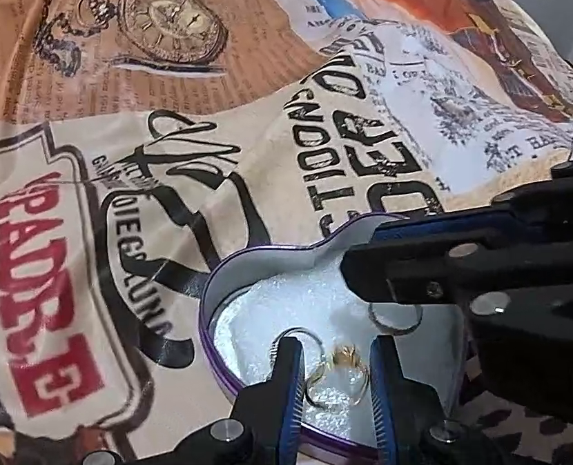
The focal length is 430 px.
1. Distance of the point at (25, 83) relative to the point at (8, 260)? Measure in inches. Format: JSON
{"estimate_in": 9.4}
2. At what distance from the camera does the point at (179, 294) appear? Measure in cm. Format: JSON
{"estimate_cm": 17.9}
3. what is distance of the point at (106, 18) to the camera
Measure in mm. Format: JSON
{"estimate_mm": 363}
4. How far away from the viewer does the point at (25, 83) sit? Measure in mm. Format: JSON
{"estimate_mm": 319}
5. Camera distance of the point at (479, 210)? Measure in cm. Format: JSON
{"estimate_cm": 11.7}
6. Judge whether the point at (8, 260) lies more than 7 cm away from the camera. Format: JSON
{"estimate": true}
